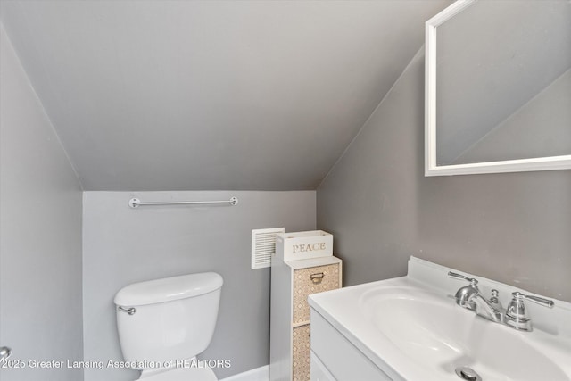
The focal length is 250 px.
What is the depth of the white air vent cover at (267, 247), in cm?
166.0
